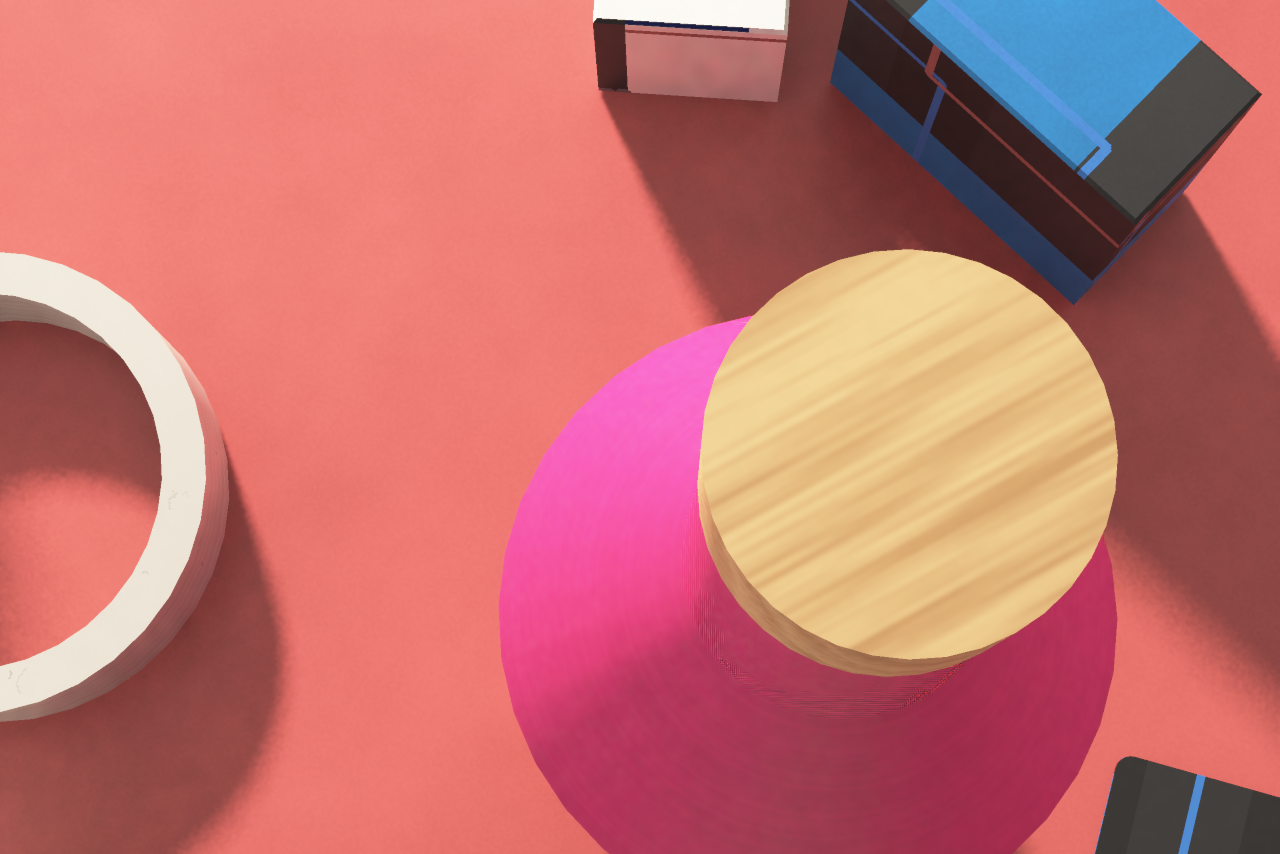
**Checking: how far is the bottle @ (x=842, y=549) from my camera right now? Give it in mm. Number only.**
159

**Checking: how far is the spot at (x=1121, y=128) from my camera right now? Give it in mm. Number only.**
412

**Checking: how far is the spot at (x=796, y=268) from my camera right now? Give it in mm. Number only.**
473

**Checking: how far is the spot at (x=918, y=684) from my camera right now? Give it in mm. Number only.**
194

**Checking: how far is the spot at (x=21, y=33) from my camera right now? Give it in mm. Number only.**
484

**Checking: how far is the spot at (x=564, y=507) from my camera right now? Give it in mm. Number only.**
260

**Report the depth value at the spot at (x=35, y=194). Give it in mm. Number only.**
478

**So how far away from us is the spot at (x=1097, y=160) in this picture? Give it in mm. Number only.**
411

